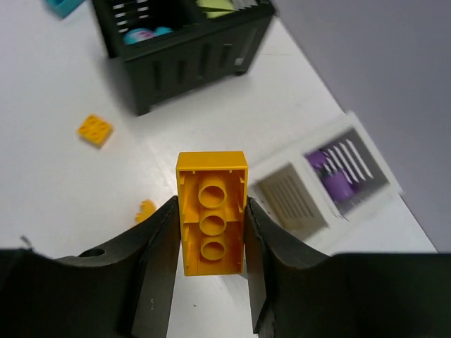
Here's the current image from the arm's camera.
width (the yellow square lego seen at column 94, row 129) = 35mm
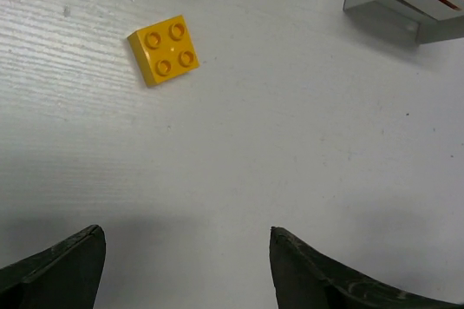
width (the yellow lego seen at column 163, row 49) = 35mm
